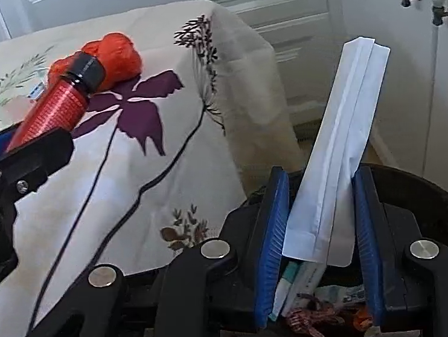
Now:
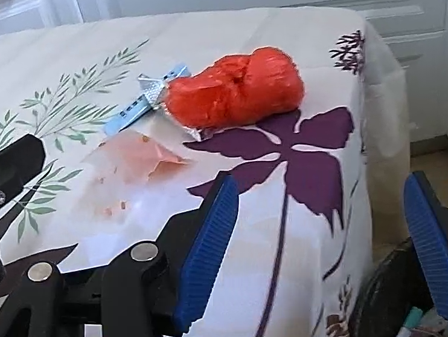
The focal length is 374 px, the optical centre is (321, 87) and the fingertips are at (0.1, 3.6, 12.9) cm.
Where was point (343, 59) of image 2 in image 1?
[182, 37]
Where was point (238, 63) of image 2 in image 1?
[93, 46]
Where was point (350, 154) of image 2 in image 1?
[178, 105]
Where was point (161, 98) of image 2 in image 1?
[50, 82]
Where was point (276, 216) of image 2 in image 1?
[106, 142]
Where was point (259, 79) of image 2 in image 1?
[105, 55]
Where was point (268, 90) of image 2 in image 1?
[111, 62]
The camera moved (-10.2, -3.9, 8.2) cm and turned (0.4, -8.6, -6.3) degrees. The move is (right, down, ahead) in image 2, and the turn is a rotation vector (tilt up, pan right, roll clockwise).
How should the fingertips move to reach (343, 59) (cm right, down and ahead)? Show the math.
In image 1: (182, 37)
Lens distortion: too large to triangulate
Depth ≈ 31.4 cm
Right of the camera = (x - centre x) · depth / focal length = (343 - 321) · 31.4 / 374 = 1.8 cm
Down from the camera = (y - centre y) · depth / focal length = (59 - 87) · 31.4 / 374 = -2.4 cm
From the fingertips = (right, down, depth) - fingertips = (1.8, -2.4, 31.4) - (0.1, 3.6, 12.9) = (1.7, -6.0, 18.5) cm
Between the fingers? no
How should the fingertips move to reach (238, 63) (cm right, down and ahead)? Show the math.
In image 1: (93, 46)
Lens distortion: too large to triangulate
Depth ≈ 24.1 cm
Right of the camera = (x - centre x) · depth / focal length = (238 - 321) · 24.1 / 374 = -5.3 cm
Down from the camera = (y - centre y) · depth / focal length = (63 - 87) · 24.1 / 374 = -1.5 cm
From the fingertips = (right, down, depth) - fingertips = (-5.3, -1.5, 24.1) - (0.1, 3.6, 12.9) = (-5.4, -5.1, 11.2) cm
Between the fingers? no
